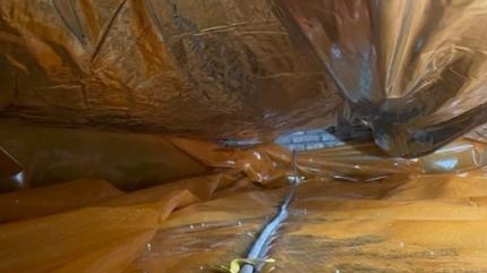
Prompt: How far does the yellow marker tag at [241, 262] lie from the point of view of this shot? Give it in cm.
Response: about 93.2cm

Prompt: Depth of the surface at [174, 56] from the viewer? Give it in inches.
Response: about 45.1in

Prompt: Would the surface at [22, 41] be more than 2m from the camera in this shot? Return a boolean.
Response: false

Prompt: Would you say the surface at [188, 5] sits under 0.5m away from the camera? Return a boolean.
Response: false

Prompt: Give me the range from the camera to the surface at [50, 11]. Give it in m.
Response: about 1.009m

